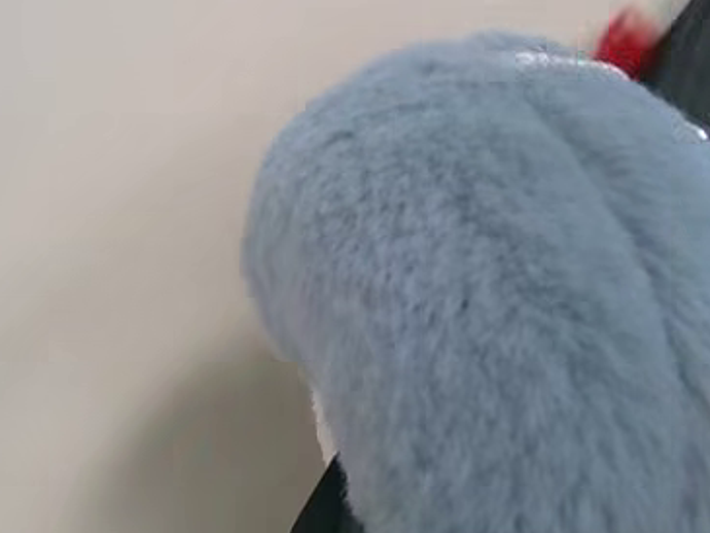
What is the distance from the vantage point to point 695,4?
0.439ft

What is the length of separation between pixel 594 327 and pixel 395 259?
0.055ft

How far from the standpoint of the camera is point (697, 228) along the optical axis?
0.062 m

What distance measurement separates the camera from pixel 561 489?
0.055 metres

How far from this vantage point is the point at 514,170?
0.211 feet

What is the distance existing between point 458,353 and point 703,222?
0.078 feet

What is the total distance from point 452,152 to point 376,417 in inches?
0.92

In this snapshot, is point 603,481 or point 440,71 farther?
point 440,71

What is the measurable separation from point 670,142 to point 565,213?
0.045 ft

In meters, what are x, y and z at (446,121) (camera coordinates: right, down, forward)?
(0.008, -0.013, 0.068)

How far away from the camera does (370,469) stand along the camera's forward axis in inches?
2.36

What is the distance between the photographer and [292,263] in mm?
69

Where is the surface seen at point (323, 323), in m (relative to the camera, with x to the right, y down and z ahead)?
(-0.003, 0.005, 0.066)

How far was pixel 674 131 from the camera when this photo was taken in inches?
2.71

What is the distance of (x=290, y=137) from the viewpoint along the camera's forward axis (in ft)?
0.251

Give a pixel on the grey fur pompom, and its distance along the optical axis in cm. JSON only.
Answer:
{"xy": [532, 368], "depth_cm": 5.7}
